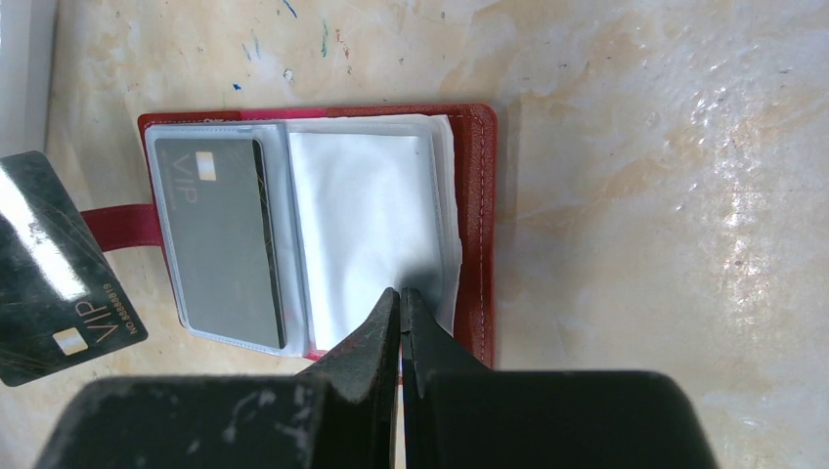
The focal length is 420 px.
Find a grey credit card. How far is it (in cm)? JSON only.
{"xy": [211, 170], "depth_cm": 16.1}
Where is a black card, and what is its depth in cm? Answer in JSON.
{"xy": [70, 319], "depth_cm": 16.7}
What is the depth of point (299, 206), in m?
0.15
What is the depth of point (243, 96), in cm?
16.2
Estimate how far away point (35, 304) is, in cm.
15.9
